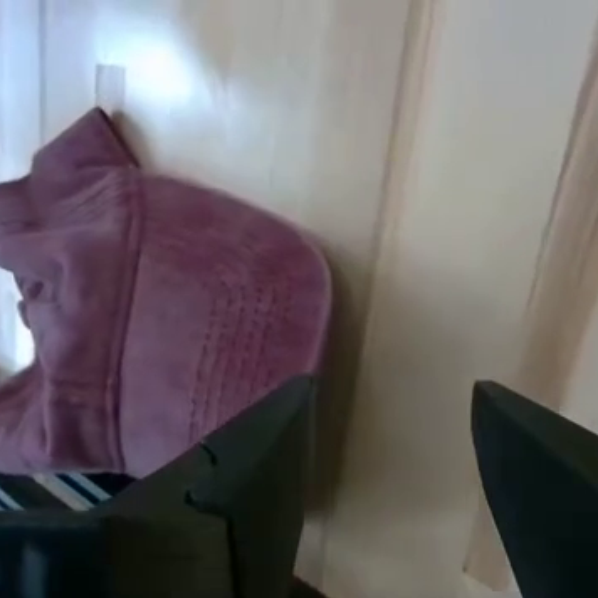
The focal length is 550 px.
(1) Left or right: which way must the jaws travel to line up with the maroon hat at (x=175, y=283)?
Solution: left
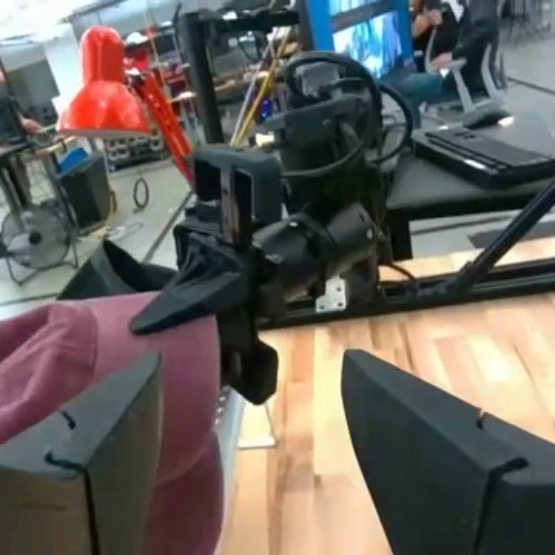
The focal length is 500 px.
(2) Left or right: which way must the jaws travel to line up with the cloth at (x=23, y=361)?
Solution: left
